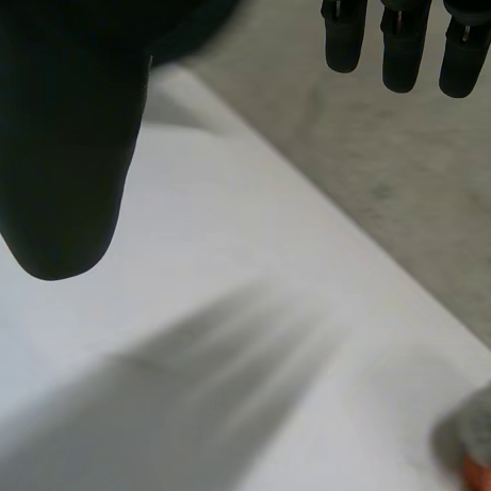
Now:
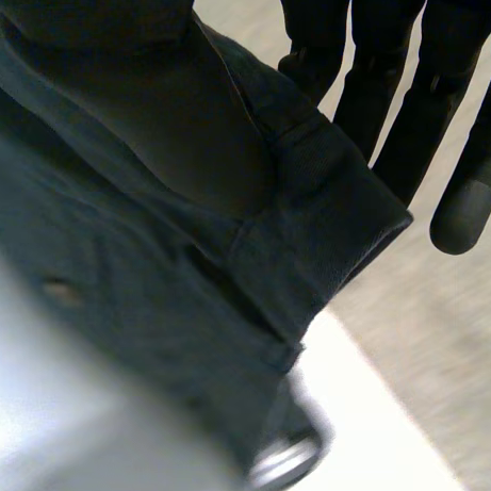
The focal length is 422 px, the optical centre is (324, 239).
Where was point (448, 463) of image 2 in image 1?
out of view
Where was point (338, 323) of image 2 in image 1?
[369, 238]
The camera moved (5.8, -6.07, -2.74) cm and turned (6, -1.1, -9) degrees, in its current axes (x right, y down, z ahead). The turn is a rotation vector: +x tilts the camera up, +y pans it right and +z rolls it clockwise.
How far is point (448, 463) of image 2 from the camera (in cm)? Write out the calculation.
Match in image 1: out of view, so can't triangulate
Depth: about 66.1 cm
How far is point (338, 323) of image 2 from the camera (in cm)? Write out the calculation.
Match in image 1: (369, 238)
Lens distortion: small
Without the rotation = (369, 238) rotated by (-6, 1.1, 9) degrees = (374, 290)
Parallax in x = 374 - 338 = 36 px
Pixels from centre = 374 - 324 = 50 px
Depth = (focal length * move right - pixels from centre * move ahead) / parallax = (422 * 5.8 - 50 * (-2.74)) / 36 = (2447.6 - (-137)) / 36 = 2584.6 / 36 = 71.8 cm
